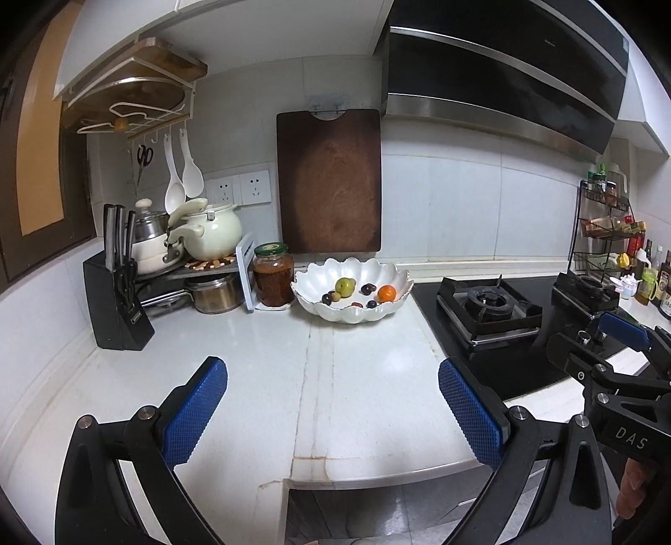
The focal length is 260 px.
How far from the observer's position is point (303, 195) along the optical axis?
0.64 meters

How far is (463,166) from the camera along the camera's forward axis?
24.54 inches

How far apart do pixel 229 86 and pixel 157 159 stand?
285 mm

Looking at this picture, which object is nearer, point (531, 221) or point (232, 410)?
point (232, 410)

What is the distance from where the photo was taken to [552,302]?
0.54 meters

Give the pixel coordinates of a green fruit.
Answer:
[345,286]

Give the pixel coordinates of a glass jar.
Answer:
(273, 274)

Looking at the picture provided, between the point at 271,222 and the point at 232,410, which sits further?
the point at 271,222

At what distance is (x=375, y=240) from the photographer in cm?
68.8

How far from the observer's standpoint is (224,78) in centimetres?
50.9

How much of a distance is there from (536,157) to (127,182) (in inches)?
51.15

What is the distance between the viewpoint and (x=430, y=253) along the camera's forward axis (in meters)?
0.74

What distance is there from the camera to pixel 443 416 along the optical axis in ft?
1.02

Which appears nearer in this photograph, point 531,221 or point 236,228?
point 236,228

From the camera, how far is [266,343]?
0.50 metres

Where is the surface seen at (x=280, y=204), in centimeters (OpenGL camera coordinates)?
(-13.7, 21.3, -65.2)

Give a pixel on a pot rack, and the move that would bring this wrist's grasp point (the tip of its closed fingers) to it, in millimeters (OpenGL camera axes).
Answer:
[227, 268], offset (-238, 72, -422)

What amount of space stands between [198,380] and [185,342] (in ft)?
1.68

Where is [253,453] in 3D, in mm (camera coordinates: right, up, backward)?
(-104, -221, -275)

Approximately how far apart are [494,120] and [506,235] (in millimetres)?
390

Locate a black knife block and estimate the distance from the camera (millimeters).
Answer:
(118, 302), 409 millimeters

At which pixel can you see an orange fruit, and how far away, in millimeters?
(386,292), 592 millimeters

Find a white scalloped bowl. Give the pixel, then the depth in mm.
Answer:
(318, 308), 505 mm
